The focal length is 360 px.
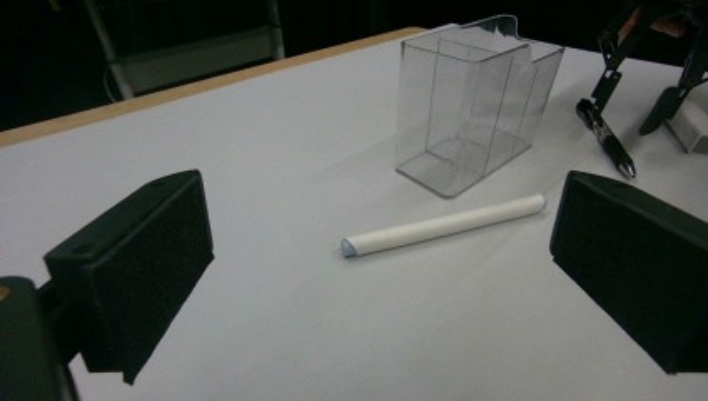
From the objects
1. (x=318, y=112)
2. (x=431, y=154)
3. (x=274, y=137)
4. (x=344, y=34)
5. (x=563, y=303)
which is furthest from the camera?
(x=344, y=34)

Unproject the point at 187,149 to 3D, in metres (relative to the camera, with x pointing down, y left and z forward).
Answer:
(-0.047, 0.155, 0.341)

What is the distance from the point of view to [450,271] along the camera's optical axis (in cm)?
21.6

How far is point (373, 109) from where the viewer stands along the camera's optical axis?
1.315ft

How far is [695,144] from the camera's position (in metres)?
0.306

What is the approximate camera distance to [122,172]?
31.0 centimetres

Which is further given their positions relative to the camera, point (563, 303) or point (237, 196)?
point (237, 196)

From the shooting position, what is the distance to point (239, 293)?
0.208 meters

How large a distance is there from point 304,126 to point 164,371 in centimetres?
25.9

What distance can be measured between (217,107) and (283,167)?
0.159 meters

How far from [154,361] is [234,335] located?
0.039 m

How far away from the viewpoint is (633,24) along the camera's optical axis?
28.4 centimetres

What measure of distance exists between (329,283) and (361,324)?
0.033 m

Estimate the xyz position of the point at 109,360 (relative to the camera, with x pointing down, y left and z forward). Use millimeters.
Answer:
(28, 42, 61)

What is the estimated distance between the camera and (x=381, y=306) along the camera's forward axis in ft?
0.649

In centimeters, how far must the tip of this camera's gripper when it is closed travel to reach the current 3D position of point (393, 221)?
14.2

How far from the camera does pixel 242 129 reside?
369 mm

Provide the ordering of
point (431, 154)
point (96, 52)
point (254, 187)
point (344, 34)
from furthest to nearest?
point (344, 34)
point (96, 52)
point (254, 187)
point (431, 154)

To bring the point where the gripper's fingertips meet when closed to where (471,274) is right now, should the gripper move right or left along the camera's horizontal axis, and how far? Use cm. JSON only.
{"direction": "right", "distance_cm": 6.0}

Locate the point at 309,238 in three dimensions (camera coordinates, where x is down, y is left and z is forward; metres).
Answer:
(0.026, 0.028, 0.242)

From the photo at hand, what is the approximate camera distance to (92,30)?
1387 millimetres

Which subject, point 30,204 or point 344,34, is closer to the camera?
point 30,204

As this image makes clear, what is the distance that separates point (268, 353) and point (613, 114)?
1.337 feet

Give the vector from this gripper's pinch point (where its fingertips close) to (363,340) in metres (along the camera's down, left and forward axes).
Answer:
(0.065, 0.005, 0.070)

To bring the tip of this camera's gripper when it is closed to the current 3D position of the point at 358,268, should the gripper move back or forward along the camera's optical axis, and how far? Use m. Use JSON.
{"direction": "forward", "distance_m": 0.108}

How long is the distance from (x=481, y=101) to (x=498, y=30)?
11.7 cm
